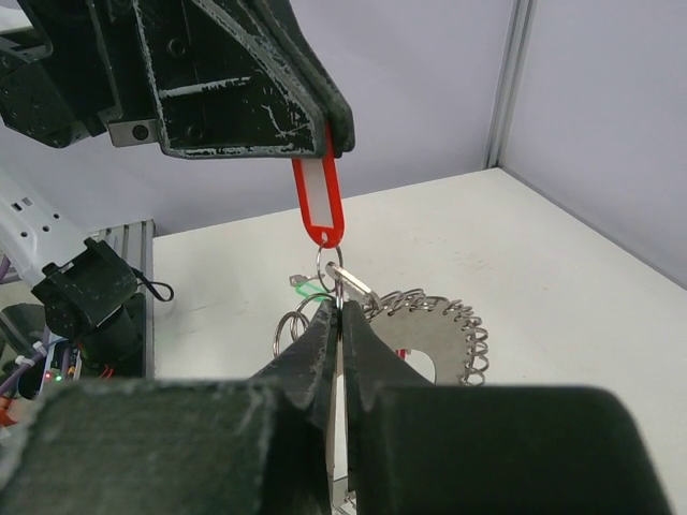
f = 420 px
Question: Estimate the camera's range to point (640, 44).
Answer: 58 cm.

Question: At what distance from the camera does point (232, 275) appear?
Answer: 63 cm.

Question: So how far away from us is point (203, 285) in this picture?
Answer: 61 cm.

Question: Tell me the distance from the camera to point (72, 439).
Answer: 3 cm.

Question: distance from camera to point (114, 261)?
Answer: 45 cm.

Question: distance point (203, 285) and point (232, 275)
Answer: 4 cm.

Question: What distance separates point (469, 121) from the camera?
Answer: 86 cm.

